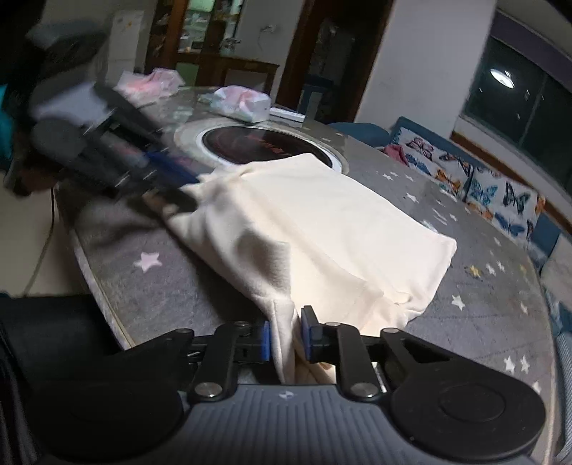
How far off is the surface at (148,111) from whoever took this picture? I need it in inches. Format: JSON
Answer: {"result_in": 19.3}
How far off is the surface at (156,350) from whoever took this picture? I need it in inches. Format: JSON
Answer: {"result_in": 2.8}
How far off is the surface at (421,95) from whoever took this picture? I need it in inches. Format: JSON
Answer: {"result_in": 64.6}
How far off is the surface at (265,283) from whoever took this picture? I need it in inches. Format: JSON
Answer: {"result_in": 5.6}
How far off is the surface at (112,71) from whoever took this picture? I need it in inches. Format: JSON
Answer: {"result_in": 101.8}
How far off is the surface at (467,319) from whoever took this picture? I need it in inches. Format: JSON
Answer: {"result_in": 9.1}
